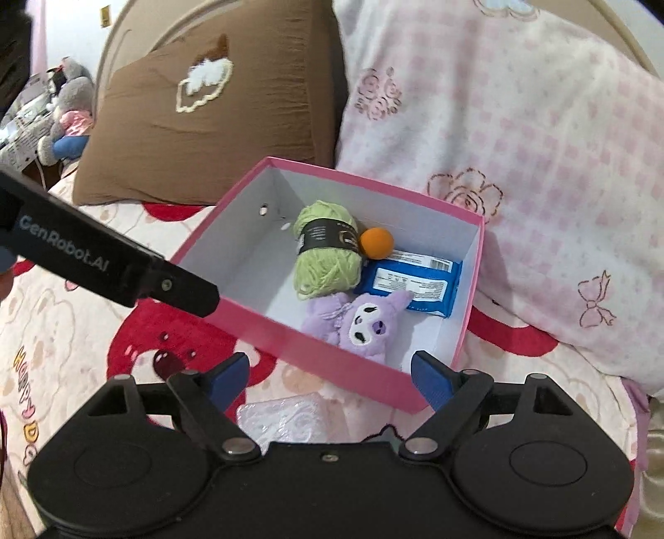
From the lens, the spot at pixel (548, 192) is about 24.1 cm away.
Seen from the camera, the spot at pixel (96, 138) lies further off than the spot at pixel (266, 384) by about 14.2 cm.
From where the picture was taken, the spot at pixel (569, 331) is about 27.3 cm away.
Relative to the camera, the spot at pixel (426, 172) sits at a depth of 30.1 cm.
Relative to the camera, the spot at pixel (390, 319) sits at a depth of 29.0 cm.
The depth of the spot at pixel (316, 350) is 22.8 cm.
